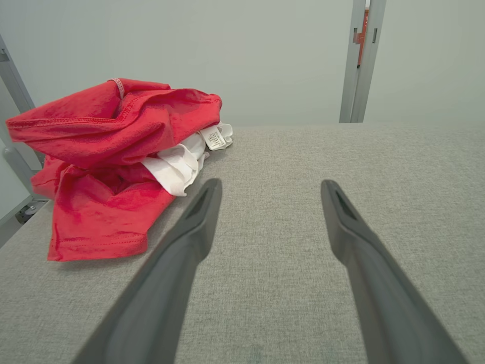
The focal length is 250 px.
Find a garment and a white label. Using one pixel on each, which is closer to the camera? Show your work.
Garment: pixel (125, 119), depth ~ 25.5 cm
White label: pixel (210, 133), depth ~ 34.3 cm
Comparison: 25.5 < 34.3
Answer: garment
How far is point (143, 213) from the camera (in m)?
0.24
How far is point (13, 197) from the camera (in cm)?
73.2
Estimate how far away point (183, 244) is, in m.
0.07
